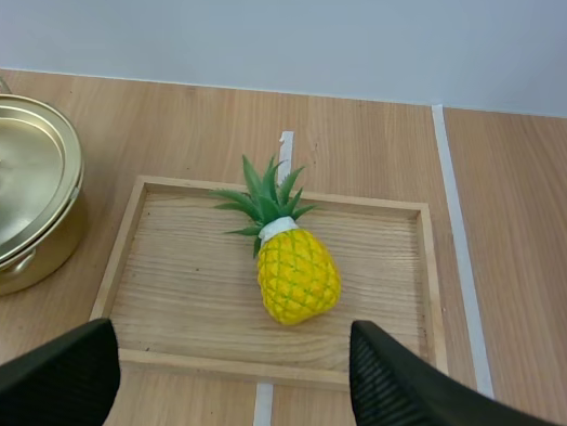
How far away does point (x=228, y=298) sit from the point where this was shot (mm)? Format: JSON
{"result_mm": 330}
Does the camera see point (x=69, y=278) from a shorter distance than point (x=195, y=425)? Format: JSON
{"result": false}
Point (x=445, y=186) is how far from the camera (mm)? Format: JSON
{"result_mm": 409}
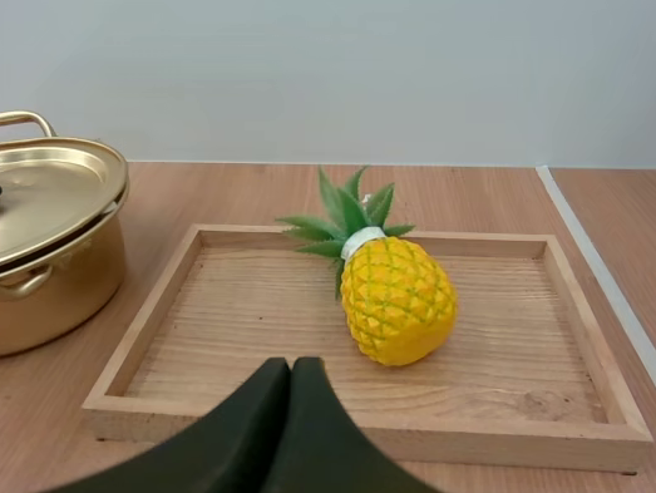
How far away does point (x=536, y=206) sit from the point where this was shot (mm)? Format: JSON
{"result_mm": 404}
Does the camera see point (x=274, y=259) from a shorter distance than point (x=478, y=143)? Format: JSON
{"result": true}
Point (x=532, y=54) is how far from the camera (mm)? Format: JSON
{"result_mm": 400}
